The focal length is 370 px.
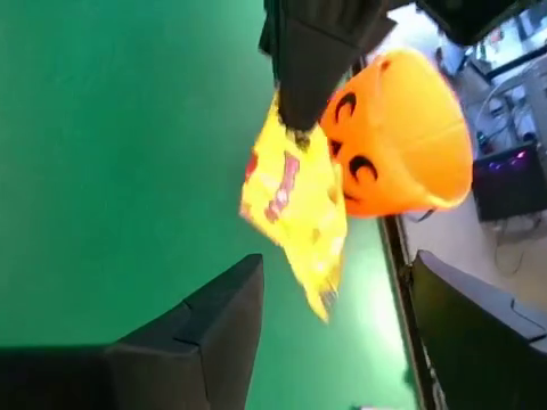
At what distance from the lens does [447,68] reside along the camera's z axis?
10.034 ft

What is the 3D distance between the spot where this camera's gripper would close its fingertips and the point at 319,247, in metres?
0.027

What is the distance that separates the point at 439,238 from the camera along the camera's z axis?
232.1 cm

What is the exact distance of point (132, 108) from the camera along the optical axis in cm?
33.0

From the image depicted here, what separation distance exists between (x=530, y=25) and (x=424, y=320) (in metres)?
4.406

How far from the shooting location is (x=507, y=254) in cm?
289.4

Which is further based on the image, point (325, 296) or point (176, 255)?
point (176, 255)

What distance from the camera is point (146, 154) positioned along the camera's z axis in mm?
328

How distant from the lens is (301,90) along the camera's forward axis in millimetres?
129

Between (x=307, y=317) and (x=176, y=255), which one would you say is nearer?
(x=176, y=255)

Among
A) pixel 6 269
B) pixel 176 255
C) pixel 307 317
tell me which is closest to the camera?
pixel 6 269

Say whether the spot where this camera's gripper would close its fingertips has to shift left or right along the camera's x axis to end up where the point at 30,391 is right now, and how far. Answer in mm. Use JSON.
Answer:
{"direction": "left", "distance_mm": 43}

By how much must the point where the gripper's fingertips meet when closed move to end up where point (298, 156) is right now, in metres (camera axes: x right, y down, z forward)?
(-0.011, -0.036, 0.028)

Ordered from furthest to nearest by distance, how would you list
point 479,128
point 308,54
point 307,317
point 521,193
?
point 479,128 → point 521,193 → point 307,317 → point 308,54

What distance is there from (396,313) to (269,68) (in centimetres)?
35.2

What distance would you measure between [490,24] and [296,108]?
0.113 metres

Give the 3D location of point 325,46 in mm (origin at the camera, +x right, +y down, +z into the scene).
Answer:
(18, -55, 127)

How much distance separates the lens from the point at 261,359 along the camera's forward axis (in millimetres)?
346

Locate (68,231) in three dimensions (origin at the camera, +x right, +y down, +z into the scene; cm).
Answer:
(-14.7, 1.9, 27.9)

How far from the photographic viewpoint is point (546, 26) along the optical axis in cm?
311.9

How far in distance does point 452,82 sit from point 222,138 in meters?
3.265

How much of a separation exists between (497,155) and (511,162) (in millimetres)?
117

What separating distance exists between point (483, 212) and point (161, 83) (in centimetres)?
307.5

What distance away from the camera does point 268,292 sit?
367mm

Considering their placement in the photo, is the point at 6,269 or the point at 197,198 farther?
the point at 197,198

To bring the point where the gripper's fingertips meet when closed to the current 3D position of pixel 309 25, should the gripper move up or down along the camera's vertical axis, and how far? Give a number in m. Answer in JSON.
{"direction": "up", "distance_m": 0.080}

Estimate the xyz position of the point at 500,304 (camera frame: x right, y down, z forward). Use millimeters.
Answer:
(44, 19, 67)
